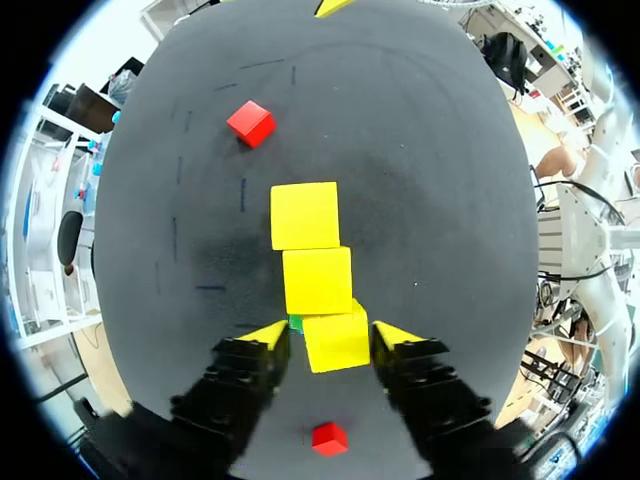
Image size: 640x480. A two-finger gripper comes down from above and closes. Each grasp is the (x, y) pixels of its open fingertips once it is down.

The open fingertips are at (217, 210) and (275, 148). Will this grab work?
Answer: No

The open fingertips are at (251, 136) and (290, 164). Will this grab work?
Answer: No

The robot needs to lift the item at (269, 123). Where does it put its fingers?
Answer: [[224, 123], [287, 139]]

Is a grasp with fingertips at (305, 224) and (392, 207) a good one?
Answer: No

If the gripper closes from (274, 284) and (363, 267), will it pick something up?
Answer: Yes

